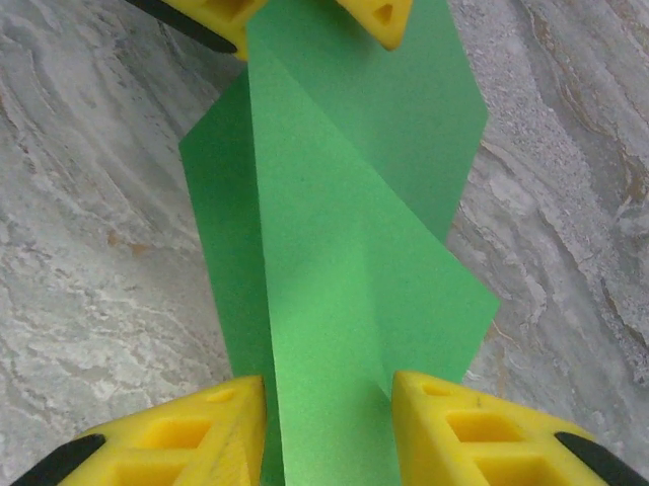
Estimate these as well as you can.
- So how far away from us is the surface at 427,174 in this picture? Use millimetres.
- It's about 142 mm away.
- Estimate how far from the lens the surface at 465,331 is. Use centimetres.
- The surface at 465,331 sits about 10.6 cm away.
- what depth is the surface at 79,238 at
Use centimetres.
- Looks like 11.1 cm.
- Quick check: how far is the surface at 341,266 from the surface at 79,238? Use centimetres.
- It comes to 7.6 cm.
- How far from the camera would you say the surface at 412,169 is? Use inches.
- Approximately 5.3 in.
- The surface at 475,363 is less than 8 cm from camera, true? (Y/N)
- N.
